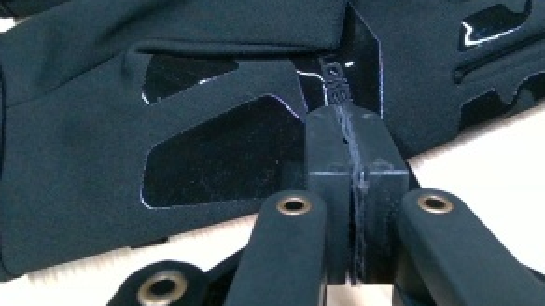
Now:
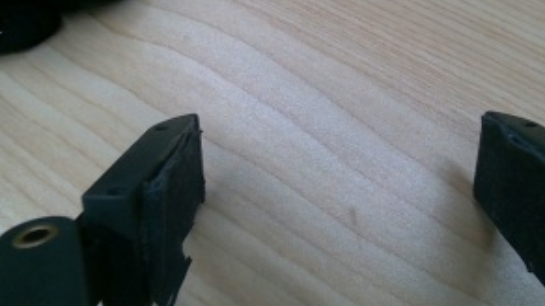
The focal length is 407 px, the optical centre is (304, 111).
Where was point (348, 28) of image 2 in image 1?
out of view
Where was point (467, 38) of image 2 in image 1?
out of view
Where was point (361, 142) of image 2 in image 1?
out of view
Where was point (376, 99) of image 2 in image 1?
out of view
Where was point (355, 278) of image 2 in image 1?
out of view
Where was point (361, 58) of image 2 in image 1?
out of view
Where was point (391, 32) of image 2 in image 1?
out of view
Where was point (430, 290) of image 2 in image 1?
out of view
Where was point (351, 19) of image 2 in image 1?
out of view
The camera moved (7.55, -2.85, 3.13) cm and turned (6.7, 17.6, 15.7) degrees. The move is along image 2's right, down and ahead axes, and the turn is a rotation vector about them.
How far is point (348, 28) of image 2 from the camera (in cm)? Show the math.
Same point in image 1: out of view, so can't triangulate
Depth by eye ≈ 13.2 cm
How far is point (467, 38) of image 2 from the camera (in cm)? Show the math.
Same point in image 1: out of view, so can't triangulate
Depth by eye ≈ 13.1 cm
